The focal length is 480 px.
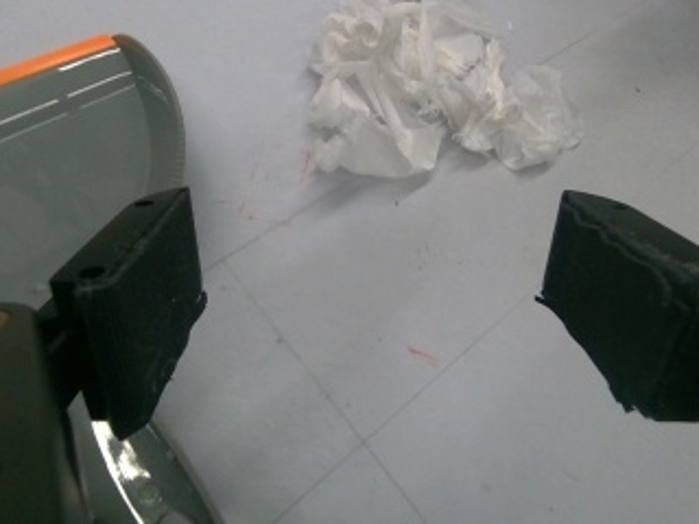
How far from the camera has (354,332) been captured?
0.186 meters

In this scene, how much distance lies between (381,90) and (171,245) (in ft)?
0.515

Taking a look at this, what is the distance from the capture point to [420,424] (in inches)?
6.86

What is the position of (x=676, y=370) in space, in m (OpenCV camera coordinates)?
(0.052, 0.017, 0.075)

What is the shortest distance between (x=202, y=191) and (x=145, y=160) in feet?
0.097

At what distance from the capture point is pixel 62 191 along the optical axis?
19.6 centimetres

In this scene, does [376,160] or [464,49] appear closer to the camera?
[376,160]

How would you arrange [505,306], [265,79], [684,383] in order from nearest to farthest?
[684,383], [505,306], [265,79]

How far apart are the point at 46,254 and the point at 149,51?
111 millimetres

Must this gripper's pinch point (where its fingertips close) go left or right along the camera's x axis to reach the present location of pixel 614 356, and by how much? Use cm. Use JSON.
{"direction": "right", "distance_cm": 4.4}

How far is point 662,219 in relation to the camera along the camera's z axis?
9.18 inches

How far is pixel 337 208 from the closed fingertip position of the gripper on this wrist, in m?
0.106

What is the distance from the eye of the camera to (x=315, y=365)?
179 mm

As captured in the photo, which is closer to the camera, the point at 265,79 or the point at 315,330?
the point at 315,330

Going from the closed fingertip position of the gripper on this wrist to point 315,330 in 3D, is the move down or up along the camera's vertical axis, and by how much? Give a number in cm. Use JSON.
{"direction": "down", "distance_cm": 3.1}

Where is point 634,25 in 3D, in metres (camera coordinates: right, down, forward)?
(0.184, -0.153, 0.305)

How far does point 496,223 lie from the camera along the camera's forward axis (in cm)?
21.9

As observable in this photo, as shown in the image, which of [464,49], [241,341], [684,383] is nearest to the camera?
[684,383]

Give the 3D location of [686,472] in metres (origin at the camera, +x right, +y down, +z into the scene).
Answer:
(0.129, 0.081, 0.181)

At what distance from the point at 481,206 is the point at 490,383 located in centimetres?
8.3

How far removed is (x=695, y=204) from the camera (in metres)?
0.241

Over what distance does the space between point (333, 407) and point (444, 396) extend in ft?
0.140

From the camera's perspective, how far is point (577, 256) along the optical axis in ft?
0.305

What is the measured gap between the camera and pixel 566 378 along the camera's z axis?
19.0 centimetres

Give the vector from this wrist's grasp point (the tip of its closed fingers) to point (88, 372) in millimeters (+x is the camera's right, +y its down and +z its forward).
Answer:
(-45, 22, -33)

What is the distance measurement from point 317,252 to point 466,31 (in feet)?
0.561

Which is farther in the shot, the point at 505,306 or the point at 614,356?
the point at 505,306
